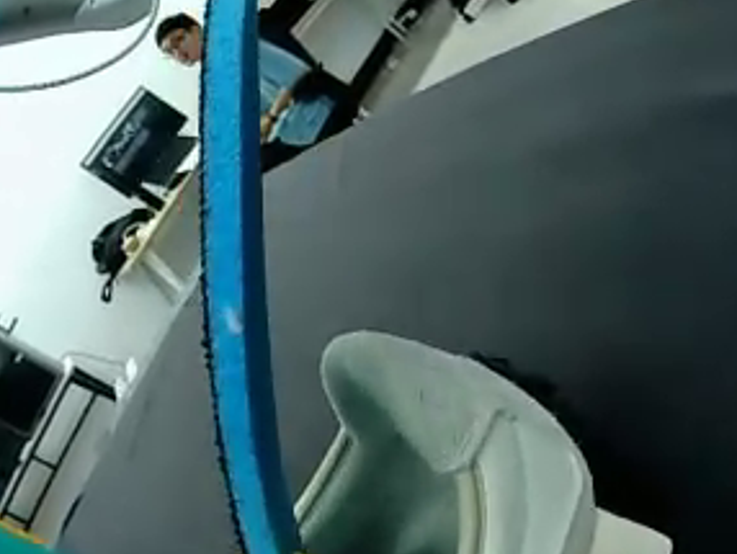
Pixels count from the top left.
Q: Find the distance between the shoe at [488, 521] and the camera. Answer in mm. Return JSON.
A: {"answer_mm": 118}
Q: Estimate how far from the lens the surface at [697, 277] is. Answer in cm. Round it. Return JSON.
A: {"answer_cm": 20}
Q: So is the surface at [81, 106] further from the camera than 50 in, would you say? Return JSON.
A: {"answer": true}
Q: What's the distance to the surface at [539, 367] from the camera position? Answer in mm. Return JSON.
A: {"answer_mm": 238}
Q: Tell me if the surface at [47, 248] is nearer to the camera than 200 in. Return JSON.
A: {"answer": true}
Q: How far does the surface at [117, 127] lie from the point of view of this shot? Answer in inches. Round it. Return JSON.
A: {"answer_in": 109}
